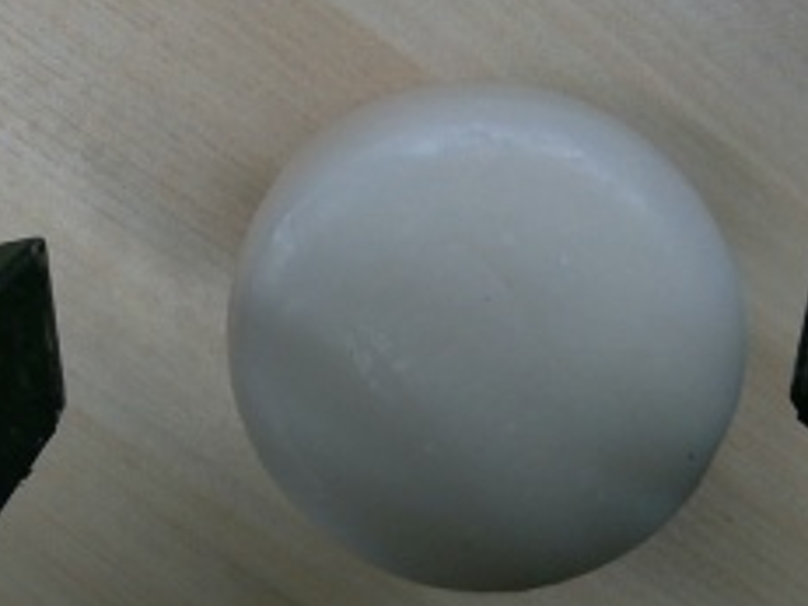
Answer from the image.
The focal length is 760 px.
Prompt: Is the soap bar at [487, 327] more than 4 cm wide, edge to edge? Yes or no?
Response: yes

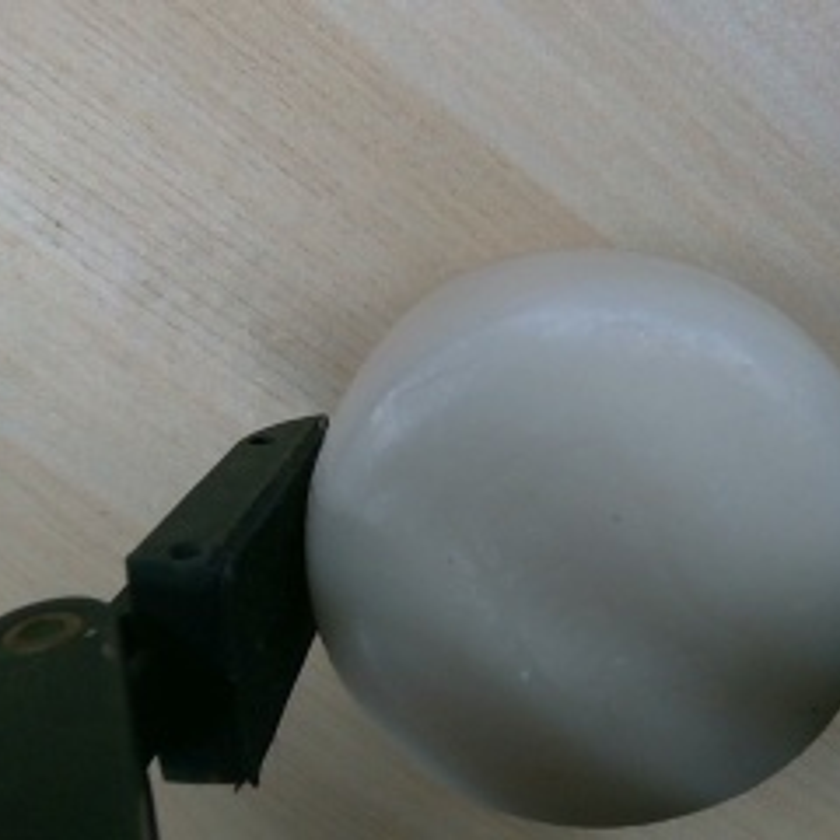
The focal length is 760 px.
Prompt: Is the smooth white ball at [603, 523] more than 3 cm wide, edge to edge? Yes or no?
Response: yes

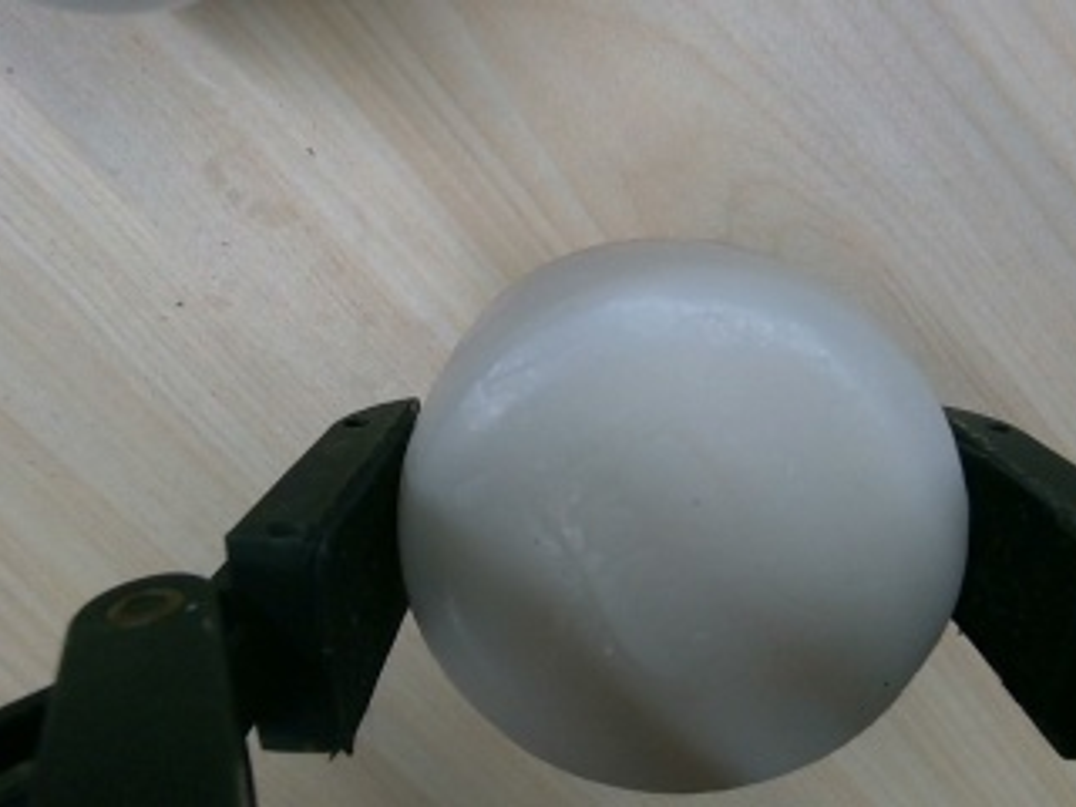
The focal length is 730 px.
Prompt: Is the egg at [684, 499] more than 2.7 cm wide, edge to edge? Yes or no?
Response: yes

